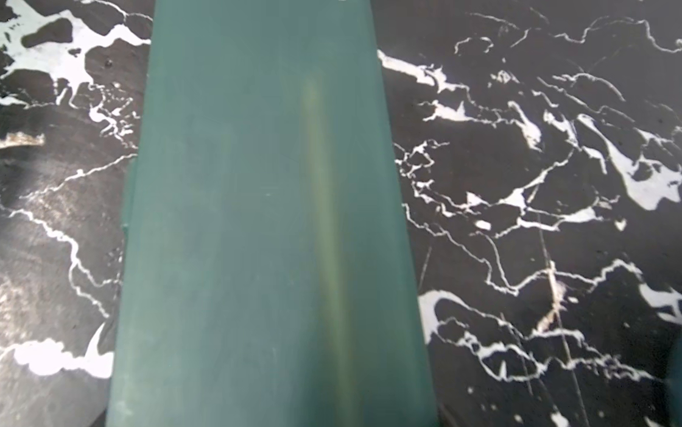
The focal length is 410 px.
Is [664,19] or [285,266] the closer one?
[285,266]

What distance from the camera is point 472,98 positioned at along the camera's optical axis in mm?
186

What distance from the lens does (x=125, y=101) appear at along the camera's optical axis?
0.428 ft

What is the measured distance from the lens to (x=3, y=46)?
0.120 metres

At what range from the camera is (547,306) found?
0.550 ft

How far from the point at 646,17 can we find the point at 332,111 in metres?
0.229

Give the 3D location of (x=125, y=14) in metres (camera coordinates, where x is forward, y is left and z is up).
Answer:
(0.138, 0.080, 0.069)

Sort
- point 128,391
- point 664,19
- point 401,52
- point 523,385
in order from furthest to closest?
1. point 664,19
2. point 401,52
3. point 523,385
4. point 128,391

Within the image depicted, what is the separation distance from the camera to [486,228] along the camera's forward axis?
0.168m

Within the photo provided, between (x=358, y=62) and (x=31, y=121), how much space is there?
0.105 meters

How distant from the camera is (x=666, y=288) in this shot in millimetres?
192

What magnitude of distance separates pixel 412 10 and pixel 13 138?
16.7cm

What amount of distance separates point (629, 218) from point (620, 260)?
2.1 centimetres

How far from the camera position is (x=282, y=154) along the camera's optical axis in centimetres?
10.2

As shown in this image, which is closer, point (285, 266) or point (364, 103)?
point (285, 266)

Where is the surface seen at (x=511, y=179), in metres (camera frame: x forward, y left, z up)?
(0.180, -0.068, 0.014)

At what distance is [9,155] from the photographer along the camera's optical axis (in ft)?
0.370

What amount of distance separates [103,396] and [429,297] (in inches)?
4.21

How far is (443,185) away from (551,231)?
49 mm

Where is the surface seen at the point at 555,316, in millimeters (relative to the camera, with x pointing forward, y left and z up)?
(168, -78, -35)

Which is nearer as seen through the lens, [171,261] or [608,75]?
[171,261]

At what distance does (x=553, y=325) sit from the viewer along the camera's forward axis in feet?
0.546

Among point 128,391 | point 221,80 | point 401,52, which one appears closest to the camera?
point 128,391
